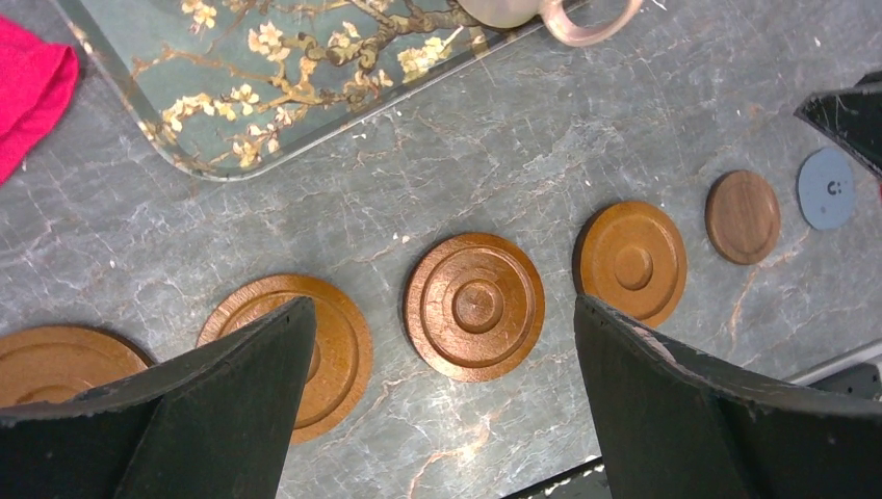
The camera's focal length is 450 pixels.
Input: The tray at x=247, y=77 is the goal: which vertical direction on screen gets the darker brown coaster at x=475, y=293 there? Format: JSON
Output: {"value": "up"}
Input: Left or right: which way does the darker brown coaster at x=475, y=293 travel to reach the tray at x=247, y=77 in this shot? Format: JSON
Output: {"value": "left"}
